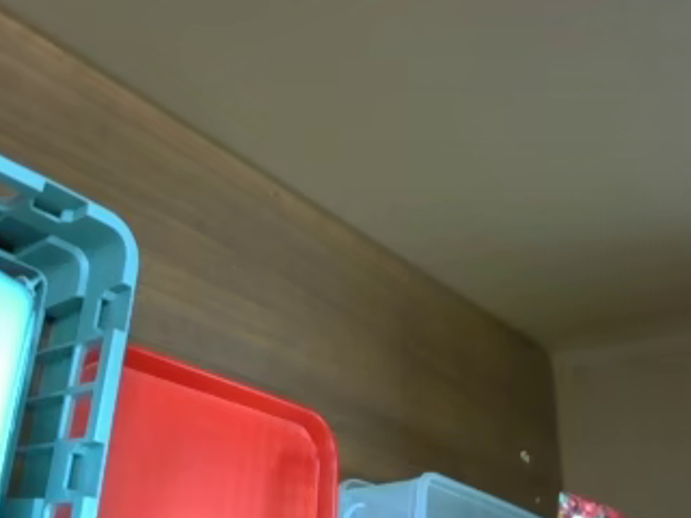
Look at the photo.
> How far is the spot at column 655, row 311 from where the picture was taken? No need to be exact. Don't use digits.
ninety-eight centimetres
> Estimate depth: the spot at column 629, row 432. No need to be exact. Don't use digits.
one hundred three centimetres
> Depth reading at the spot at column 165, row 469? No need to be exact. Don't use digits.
fifty centimetres
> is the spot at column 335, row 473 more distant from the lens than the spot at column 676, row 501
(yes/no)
no
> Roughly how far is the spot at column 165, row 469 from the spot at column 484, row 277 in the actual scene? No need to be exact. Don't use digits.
fifty-two centimetres
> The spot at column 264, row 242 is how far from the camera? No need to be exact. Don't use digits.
sixty-six centimetres
